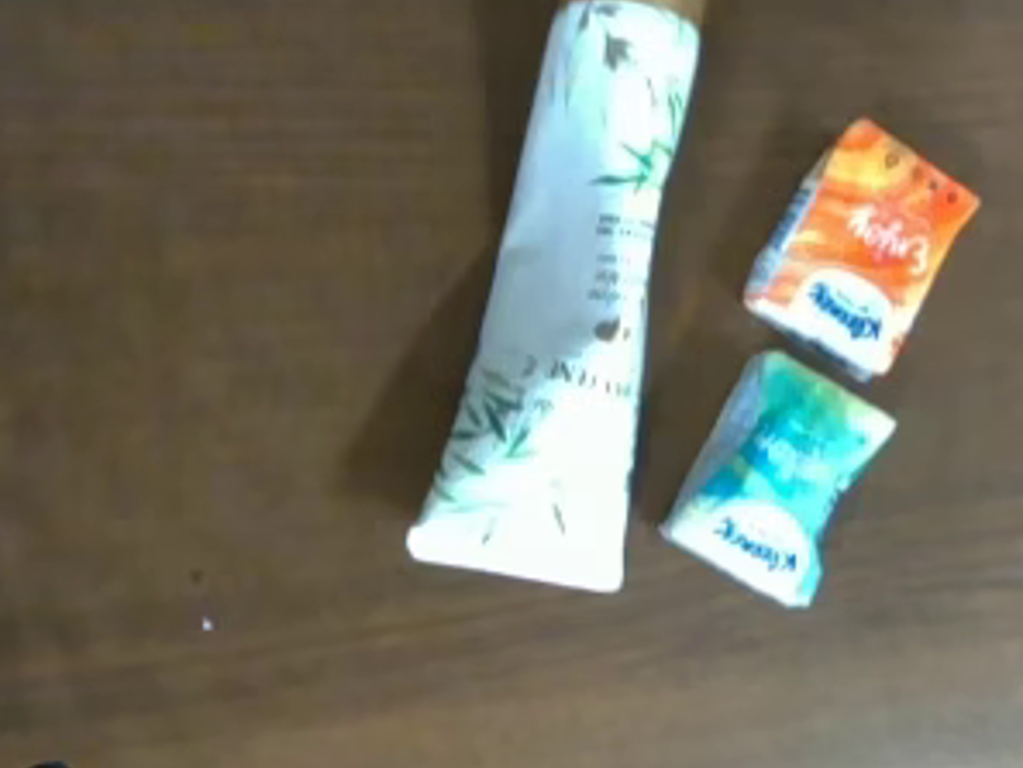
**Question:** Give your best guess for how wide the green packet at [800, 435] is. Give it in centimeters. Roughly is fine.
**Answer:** 5

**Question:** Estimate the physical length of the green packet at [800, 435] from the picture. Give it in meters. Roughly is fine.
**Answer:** 0.07

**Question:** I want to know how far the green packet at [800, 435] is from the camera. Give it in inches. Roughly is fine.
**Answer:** 14

